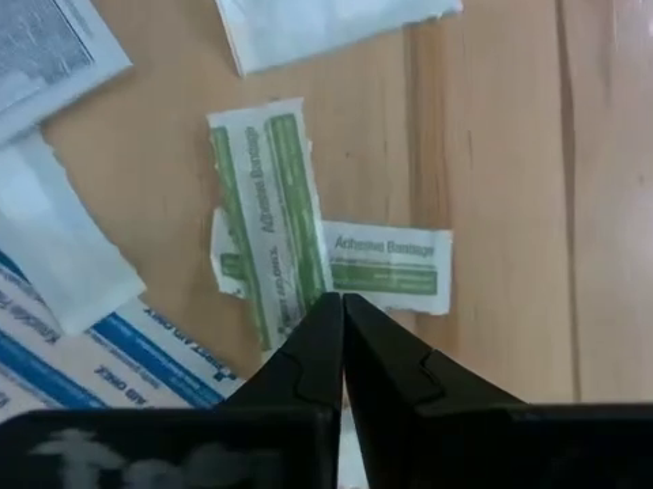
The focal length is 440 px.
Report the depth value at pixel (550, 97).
Approx. 12.1 centimeters
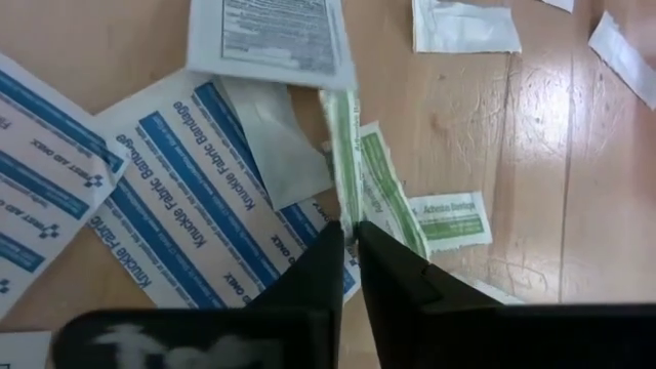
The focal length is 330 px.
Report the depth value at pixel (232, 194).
Approx. 10.1 centimeters
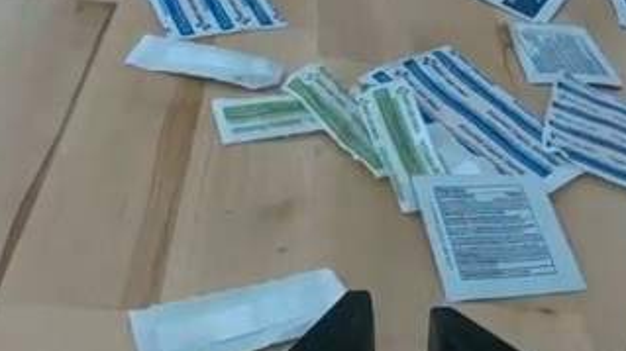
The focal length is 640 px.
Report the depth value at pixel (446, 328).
Approx. 9.3 centimeters
